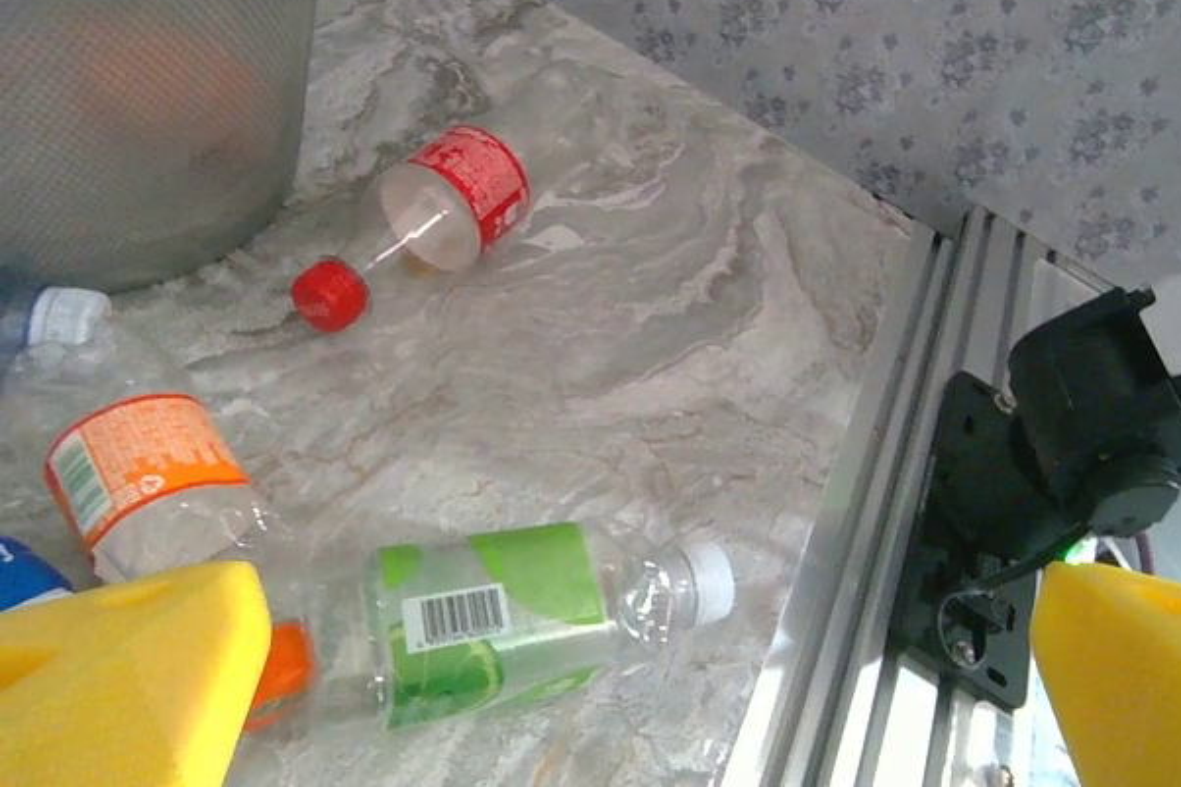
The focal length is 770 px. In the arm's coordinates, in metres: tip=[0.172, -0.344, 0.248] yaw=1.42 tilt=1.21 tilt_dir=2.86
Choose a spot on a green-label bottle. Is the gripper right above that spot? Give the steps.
Green-label bottle: pixel (491, 621)
Going straight down, the gripper lands: below the image
Error right in the image: about 0.003 m
Error up in the image: about 0.060 m
Image right, in the arm's axes = (cos(yaw), sin(yaw)) = (cos(1.42), sin(1.42)) = (0.150, 0.989)
Image up, in the arm's axes = (-sin(yaw), cos(yaw)) = (-0.989, 0.150)
Move = error right * image right + error up * image up = 0.003 * (0.150, 0.989) + 0.060 * (-0.989, 0.150) = (-0.059, 0.012) m
Goal = tip + move = (0.172, -0.344) + (-0.059, 0.012) = (0.113, -0.332) m
Distance to move = sqrt((-0.059)^2 + 0.012^2) = 0.060 m
Lined up (within 0.02 m)? 0.060 >= 0.02, so no
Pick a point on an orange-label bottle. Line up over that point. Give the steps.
Orange-label bottle: pixel (150, 473)
Going straight down, the gripper lands: below the image
Error right in the image: about -0.113 m
Error up in the image: about 0.091 m
Image right, in the arm's axes = (cos(yaw), sin(yaw)) = (cos(1.42), sin(1.42)) = (0.150, 0.989)
Image up, in the arm's axes = (-sin(yaw), cos(yaw)) = (-0.989, 0.150)
Move = error right * image right + error up * image up = -0.113 * (0.150, 0.989) + 0.091 * (-0.989, 0.150) = (-0.107, -0.098) m
Goal = tip + move = (0.172, -0.344) + (-0.107, -0.098) = (0.065, -0.442) m
Distance to move = sqrt((-0.107)^2 + (-0.098)^2) = 0.145 m
Lined up before the move (within 0.02 m)? 0.145 >= 0.02, so no
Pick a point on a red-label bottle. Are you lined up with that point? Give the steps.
Red-label bottle: pixel (442, 209)
Going straight down, the gripper lands: below the image
Error right in the image: about -0.048 m
Error up in the image: about 0.253 m
Image right, in the arm's axes = (cos(yaw), sin(yaw)) = (cos(1.42), sin(1.42)) = (0.150, 0.989)
Image up, in the arm's axes = (-sin(yaw), cos(yaw)) = (-0.989, 0.150)
Move = error right * image right + error up * image up = -0.048 * (0.150, 0.989) + 0.253 * (-0.989, 0.150) = (-0.257, -0.010) m
Goal = tip + move = (0.172, -0.344) + (-0.257, -0.010) = (-0.085, -0.354) m
Distance to move = sqrt((-0.257)^2 + (-0.010)^2) = 0.257 m
Lined up (within 0.02 m)? 0.257 >= 0.02, so no
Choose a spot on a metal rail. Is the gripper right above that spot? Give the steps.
Metal rail: pixel (864, 493)
Going straight down, the gripper lands: below the image
Error right in the image: about 0.203 m
Error up in the image: about 0.177 m
Image right, in the arm's axes = (cos(yaw), sin(yaw)) = (cos(1.42), sin(1.42)) = (0.150, 0.989)
Image up, in the arm's axes = (-sin(yaw), cos(yaw)) = (-0.989, 0.150)
Move = error right * image right + error up * image up = 0.203 * (0.150, 0.989) + 0.177 * (-0.989, 0.150) = (-0.145, 0.227) m
Goal = tip + move = (0.172, -0.344) + (-0.145, 0.227) = (0.027, -0.117) m
Distance to move = sqrt((-0.145)^2 + 0.227^2) = 0.269 m
Lined up (within 0.02 m)? 0.269 >= 0.02, so no
